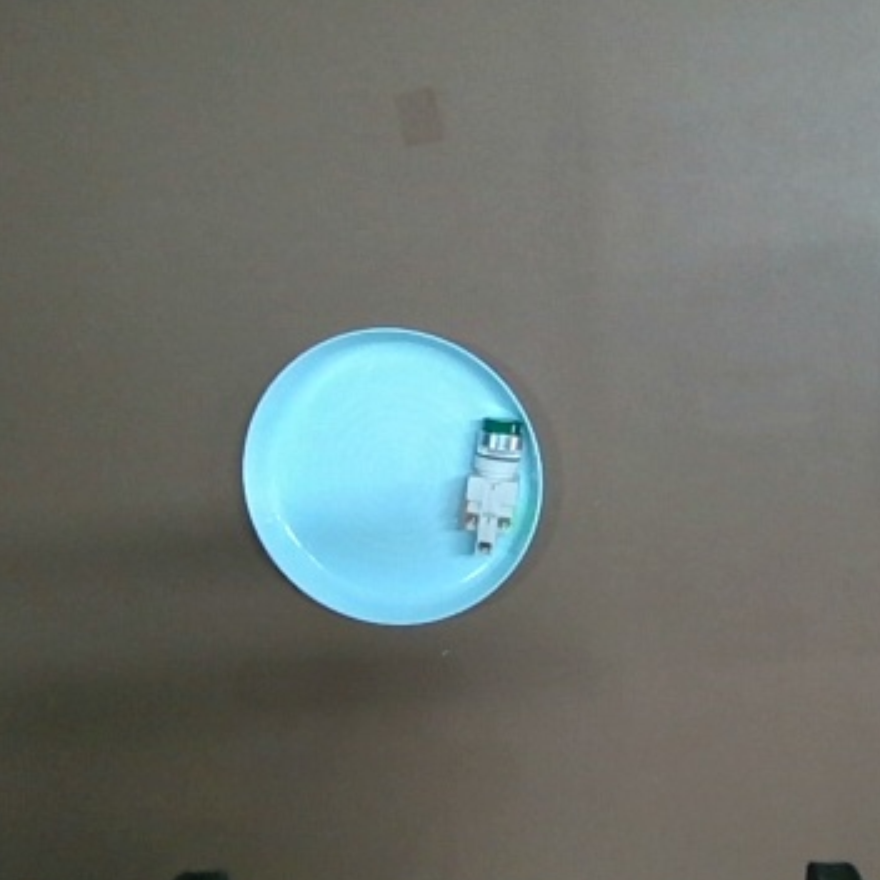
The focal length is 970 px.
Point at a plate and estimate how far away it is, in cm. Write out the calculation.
Pixel: (363, 431)
Edges: (243, 476), (541, 476)
Size in pixels = 541 - 243 = 298 px
Real size ~ 18.5 cm
Distance = focal length * real size / size in pixels = 970 * 18.5 / 298 = 60.2 cm
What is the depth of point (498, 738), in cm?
64.9
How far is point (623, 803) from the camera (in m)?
0.657
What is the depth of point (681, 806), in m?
0.657
